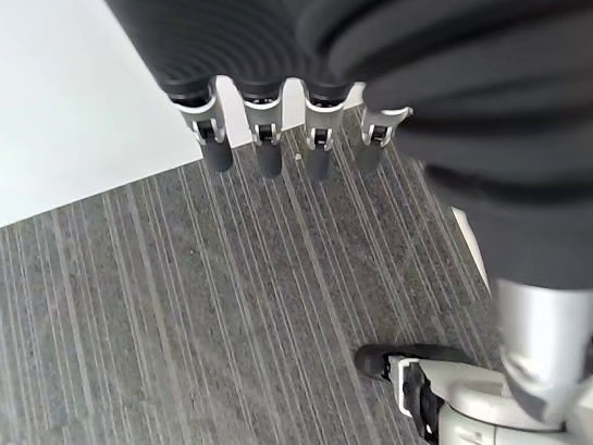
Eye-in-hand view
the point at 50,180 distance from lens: 683 mm
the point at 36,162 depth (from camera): 630 mm
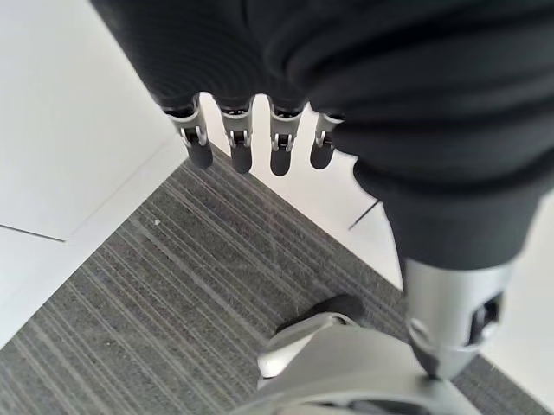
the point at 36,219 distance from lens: 472 mm
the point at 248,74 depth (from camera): 76 mm
